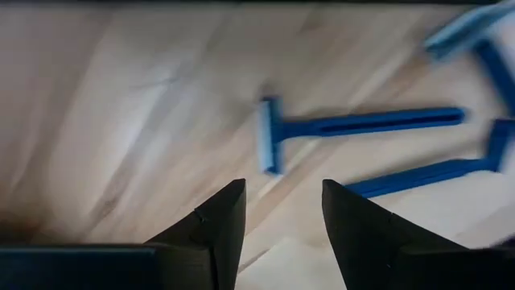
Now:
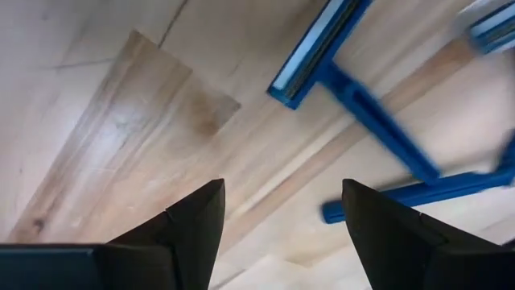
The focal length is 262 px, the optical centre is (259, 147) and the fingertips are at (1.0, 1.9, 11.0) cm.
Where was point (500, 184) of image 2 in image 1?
[485, 168]
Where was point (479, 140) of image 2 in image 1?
[460, 132]
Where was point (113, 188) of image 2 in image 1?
[164, 175]
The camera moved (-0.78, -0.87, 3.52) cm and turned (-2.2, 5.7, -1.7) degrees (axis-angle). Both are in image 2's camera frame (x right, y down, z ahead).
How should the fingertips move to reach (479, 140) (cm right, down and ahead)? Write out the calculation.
In image 1: (460, 132)
Lens distortion: small
Without the rotation = (460, 132) rotated by (2.2, -5.7, 1.7) degrees = (422, 128)
Disparity in x = 422 - 479 = -57 px
Pixels from centre = 422 - 259 = 163 px
Depth = (focal length · move right - pixels from centre · move ahead) / disparity = (262 · (-0.78) - 163 · 3.52) / (-57) = (-204.36 - 573.76) / (-57) = -778.12 / (-57) = 13.7 cm
Right of the camera ≈ 11.7 cm
Down from the camera ≈ -0.4 cm
From the fingertips = (right, down, depth) - fingertips = (11.7, -0.4, 13.7) - (1.0, 1.9, 11.0) = (10.7, -2.3, 2.7) cm
Between the fingers? no
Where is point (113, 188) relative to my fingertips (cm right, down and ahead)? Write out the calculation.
In image 1: (164, 175)
Lens distortion: small
Without the rotation = (164, 175) rotated by (2.2, -5.7, 1.7) degrees = (133, 162)
Disparity in y = 162 - 188 = -26 px
Pixels from centre = 162 - 147 = 15 px
Depth = (focal length · move down - pixels from centre · move ahead) / disparity = (262 · (-0.87) - 15 · 3.52) / (-26) = (-227.94 - 52.8) / (-26) = -280.74 / (-26) = 10.8 cm
Right of the camera = (x - centre x) · depth / focal length = (113 - 259) · 10.8 / 262 = -6.0 cm
Down from the camera = (y - centre y) · depth / focal length = (188 - 147) · 10.8 / 262 = 1.7 cm
From the fingertips = (right, down, depth) - fingertips = (-6.0, 1.7, 10.8) - (1.0, 1.9, 11.0) = (-7.0, -0.2, -0.2) cm
Between the fingers? no
